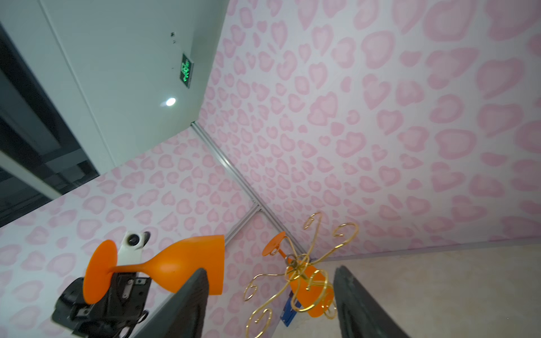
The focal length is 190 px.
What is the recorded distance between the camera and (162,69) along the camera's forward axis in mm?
1995

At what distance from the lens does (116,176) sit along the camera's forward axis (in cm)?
80.9

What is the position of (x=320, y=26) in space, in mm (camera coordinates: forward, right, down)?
(480, 132, -340)

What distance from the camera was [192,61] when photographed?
1892mm

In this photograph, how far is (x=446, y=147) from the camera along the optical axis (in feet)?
1.43

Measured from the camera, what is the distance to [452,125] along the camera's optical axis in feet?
1.35

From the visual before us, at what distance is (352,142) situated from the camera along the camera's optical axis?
574 millimetres

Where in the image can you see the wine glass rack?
[302,263]

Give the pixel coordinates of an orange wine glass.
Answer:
(187, 263)

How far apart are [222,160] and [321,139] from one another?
0.58 m

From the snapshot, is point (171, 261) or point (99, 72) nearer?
point (171, 261)

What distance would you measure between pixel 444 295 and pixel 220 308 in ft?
2.51

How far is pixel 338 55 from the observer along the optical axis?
0.49 m

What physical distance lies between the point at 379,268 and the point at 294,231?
43.5 cm

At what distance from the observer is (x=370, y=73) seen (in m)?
0.46

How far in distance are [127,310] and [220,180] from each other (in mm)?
709

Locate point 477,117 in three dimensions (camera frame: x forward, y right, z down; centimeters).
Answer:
(38.2, 42.3, -10.0)

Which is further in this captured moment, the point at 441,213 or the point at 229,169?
the point at 229,169

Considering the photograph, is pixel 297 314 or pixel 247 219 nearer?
pixel 297 314
